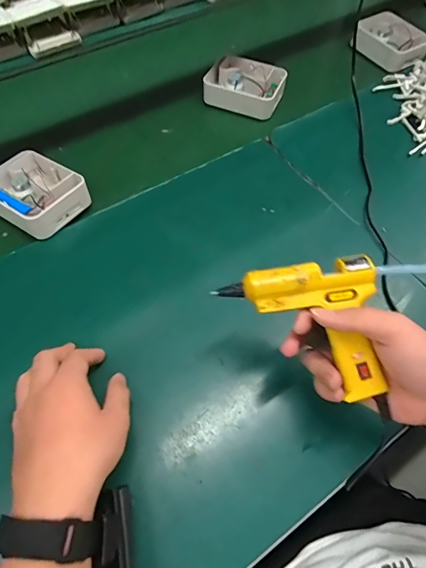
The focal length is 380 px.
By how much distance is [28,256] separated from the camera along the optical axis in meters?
0.581

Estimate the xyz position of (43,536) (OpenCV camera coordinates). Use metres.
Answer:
(-0.113, 0.168, 0.254)

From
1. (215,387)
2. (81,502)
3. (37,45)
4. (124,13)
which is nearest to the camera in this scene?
(81,502)

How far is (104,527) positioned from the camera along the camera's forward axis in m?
0.292

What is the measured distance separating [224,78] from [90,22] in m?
0.337

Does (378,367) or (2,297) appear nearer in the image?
(378,367)

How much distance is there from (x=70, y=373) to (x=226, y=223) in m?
0.349

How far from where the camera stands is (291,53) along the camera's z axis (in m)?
0.921

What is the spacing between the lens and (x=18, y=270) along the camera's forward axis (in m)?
0.574

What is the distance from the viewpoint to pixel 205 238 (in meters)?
0.619

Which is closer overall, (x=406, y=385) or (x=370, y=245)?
(x=406, y=385)

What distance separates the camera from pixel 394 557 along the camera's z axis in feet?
1.216

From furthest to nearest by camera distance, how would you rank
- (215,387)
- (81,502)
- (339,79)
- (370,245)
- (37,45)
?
(339,79), (37,45), (215,387), (370,245), (81,502)

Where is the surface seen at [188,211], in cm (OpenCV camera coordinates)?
(-4.0, -11.7, 61.6)

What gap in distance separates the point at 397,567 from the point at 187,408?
0.329m

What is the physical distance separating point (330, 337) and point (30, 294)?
0.455 meters

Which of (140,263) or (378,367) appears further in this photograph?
(140,263)

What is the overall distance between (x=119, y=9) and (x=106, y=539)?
919 millimetres

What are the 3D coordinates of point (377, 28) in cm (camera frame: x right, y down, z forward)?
(32.9, -51.2, 76.7)

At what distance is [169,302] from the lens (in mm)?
639

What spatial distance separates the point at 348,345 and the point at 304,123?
47.7cm

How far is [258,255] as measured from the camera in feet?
1.933

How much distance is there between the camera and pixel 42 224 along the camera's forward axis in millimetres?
497
